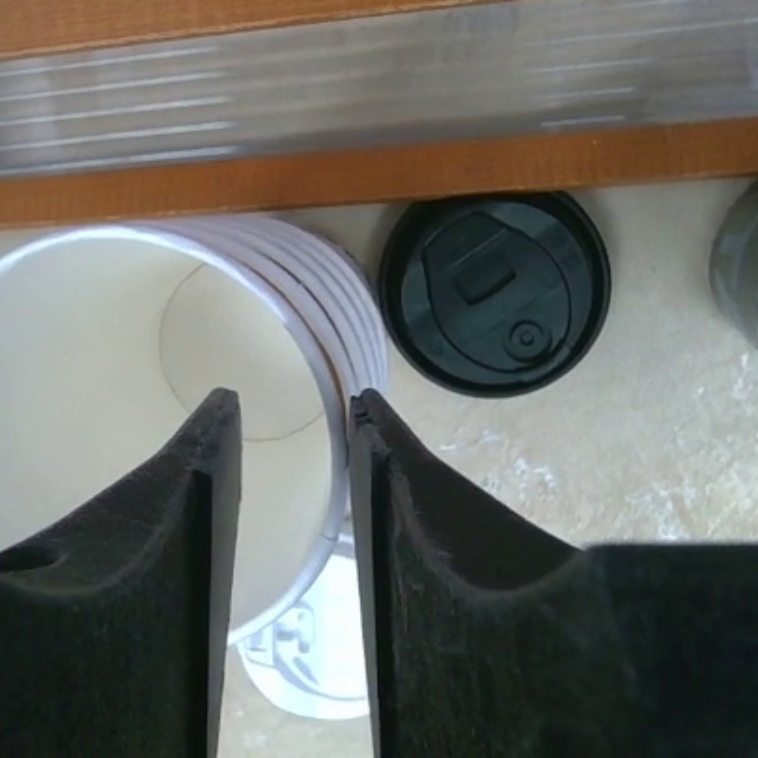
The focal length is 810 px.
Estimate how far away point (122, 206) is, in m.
0.322
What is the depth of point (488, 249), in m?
0.303
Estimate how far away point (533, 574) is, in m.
0.070
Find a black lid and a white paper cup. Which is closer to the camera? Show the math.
Black lid: pixel (493, 264), depth ≈ 30.4 cm
White paper cup: pixel (126, 318), depth ≈ 20.7 cm
Comparison: 20.7 < 30.4
Closer to the camera: white paper cup
